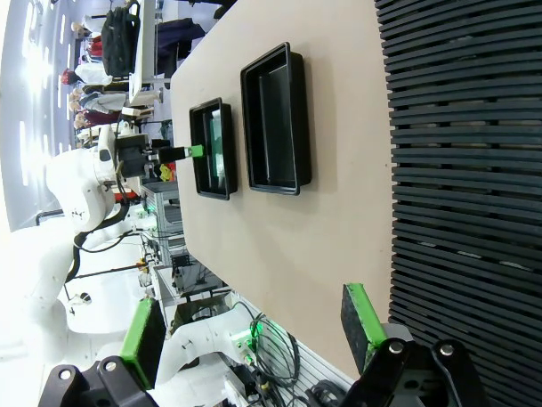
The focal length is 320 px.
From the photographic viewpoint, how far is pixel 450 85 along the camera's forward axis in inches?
8.02

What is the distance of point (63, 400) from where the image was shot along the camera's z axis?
0.225ft

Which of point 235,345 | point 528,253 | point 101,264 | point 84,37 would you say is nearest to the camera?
point 528,253

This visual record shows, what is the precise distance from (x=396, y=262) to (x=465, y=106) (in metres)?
0.15

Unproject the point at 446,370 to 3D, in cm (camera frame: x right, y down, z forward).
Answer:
(5.4, 5.0, 7.9)

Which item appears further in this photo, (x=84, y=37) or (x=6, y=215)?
(x=84, y=37)

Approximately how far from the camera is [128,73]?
5.892 feet

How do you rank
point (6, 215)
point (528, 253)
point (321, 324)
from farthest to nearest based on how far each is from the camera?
1. point (6, 215)
2. point (321, 324)
3. point (528, 253)

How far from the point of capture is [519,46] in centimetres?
14.7

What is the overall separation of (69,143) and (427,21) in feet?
22.52

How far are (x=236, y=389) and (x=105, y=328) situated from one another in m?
1.82

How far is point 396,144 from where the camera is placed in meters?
0.26

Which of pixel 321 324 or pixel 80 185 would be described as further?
pixel 80 185

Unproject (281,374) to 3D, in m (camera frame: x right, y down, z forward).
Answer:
(0.033, 0.513, 0.876)

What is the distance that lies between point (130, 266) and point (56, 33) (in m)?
5.63

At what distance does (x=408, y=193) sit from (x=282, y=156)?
0.761ft

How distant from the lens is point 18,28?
3.11 metres

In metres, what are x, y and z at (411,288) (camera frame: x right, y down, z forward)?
(0.125, 0.075, 0.261)

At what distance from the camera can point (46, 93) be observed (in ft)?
15.46

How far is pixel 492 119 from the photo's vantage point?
179 mm

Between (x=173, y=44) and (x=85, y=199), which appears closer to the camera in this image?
(x=85, y=199)

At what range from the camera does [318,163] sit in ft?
1.29

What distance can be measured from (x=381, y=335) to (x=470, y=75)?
0.628ft
